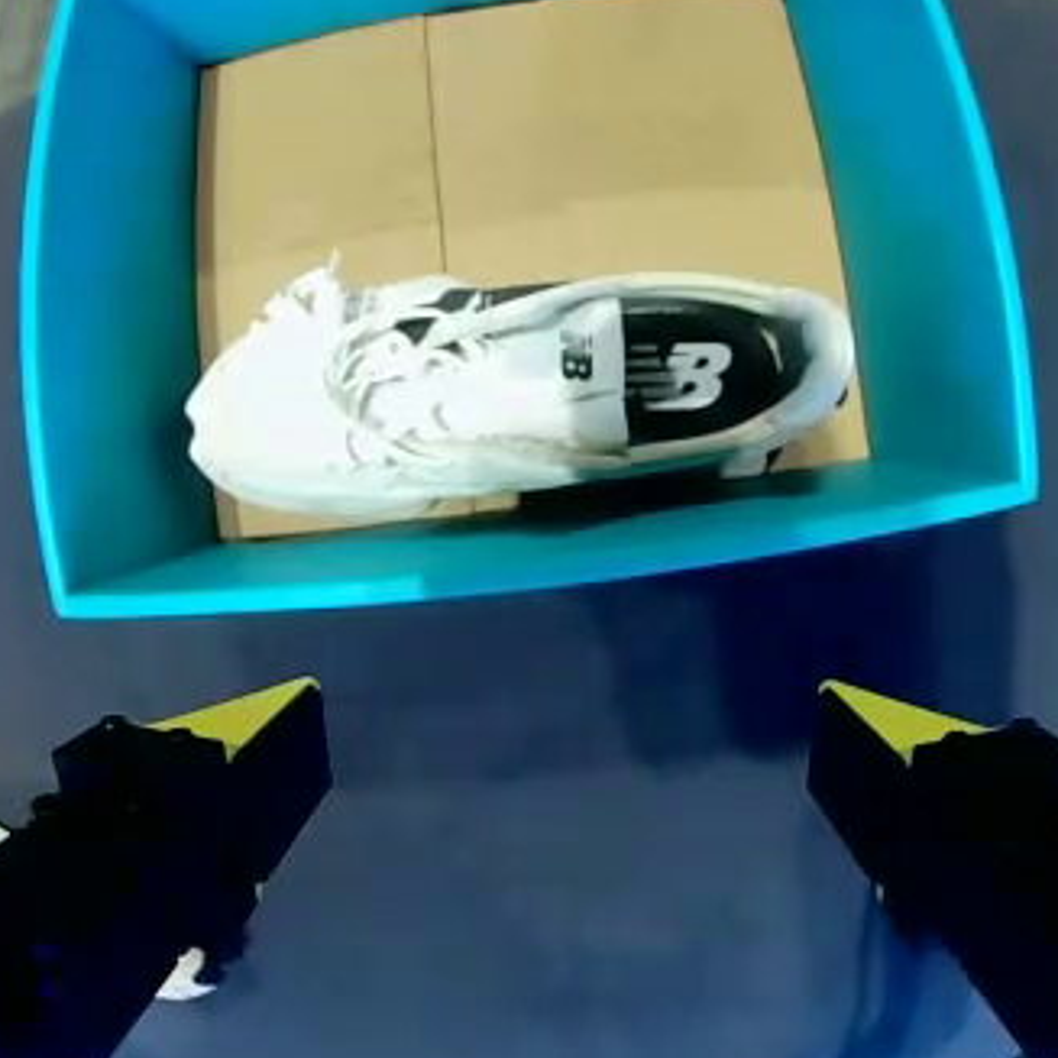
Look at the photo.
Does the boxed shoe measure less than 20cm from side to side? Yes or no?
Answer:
yes
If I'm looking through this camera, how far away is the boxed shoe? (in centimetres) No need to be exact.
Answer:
24cm
